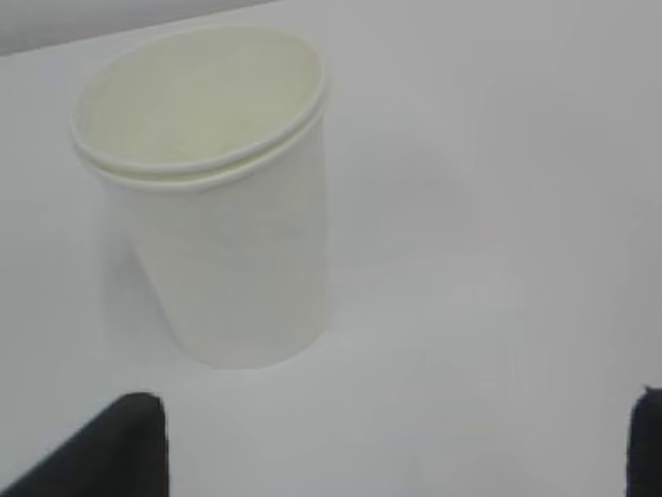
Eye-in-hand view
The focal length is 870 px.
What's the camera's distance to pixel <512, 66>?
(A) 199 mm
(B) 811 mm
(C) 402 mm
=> (C) 402 mm
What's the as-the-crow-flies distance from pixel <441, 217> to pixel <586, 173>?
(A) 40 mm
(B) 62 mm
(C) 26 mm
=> (B) 62 mm
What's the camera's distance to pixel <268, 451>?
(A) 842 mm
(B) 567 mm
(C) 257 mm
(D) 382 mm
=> (C) 257 mm
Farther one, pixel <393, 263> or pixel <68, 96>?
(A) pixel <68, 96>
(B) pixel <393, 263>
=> (A) pixel <68, 96>
